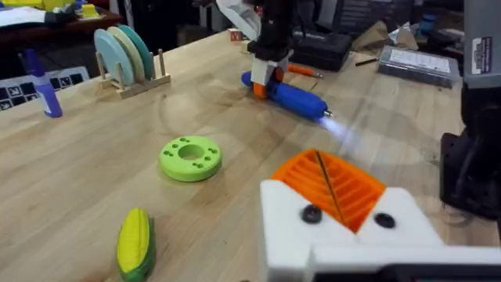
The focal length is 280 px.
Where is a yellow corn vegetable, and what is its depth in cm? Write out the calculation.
Position in the image: (135, 240)
Endpoints: (117, 244), (154, 244)
Span in pixels = 154 − 117 = 37 px
Physical span ≈ 3.6 cm
Distance from the camera = focal length × physical span ÷ span in pixels = 280 × 3.6 ÷ 37 = 27.2 cm
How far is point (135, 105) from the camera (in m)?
0.556
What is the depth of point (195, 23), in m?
2.700
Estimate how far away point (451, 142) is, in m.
0.492
